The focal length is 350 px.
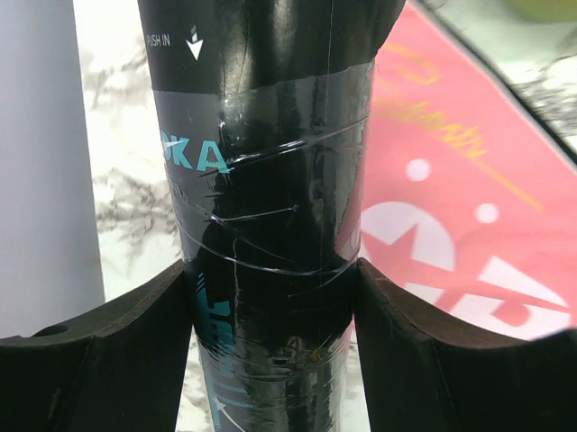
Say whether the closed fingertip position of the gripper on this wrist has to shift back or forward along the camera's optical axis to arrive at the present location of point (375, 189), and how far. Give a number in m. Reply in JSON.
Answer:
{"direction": "forward", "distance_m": 0.138}

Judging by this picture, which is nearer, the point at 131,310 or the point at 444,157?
the point at 131,310

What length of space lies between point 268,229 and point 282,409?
0.220 feet

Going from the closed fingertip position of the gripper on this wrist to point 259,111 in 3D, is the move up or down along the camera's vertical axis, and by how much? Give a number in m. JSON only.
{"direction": "up", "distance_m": 0.046}

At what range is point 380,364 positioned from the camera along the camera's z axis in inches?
3.88

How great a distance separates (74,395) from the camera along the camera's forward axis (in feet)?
0.20

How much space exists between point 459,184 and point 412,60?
103 millimetres

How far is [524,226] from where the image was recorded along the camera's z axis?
26.8 centimetres

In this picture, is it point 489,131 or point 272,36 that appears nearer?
point 272,36

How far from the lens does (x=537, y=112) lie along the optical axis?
0.27 meters

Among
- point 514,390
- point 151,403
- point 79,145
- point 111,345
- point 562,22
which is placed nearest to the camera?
point 514,390

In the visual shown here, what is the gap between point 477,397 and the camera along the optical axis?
54mm

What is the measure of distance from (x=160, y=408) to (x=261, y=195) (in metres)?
0.07

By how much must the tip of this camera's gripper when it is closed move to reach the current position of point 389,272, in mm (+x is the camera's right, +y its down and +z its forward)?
(86, 23, 135)

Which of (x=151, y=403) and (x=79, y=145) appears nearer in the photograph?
(x=151, y=403)

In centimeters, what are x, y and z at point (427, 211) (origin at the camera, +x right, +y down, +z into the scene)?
(10.9, -0.7, 28.0)

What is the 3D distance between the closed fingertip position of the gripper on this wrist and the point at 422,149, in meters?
0.19

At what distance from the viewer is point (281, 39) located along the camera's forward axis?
0.08 metres

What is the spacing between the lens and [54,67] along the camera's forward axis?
353mm

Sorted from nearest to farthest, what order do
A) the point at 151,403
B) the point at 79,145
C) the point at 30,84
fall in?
1. the point at 151,403
2. the point at 30,84
3. the point at 79,145

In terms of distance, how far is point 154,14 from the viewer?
86mm

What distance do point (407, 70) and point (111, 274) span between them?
34.0 cm

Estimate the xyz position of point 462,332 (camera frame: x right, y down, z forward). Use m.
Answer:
(0.035, 0.023, 0.072)

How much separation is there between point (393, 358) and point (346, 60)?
75mm

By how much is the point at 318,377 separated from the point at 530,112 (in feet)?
0.87

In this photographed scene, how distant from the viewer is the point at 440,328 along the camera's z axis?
74 millimetres

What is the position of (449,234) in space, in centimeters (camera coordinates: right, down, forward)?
(12.5, 1.1, 27.7)
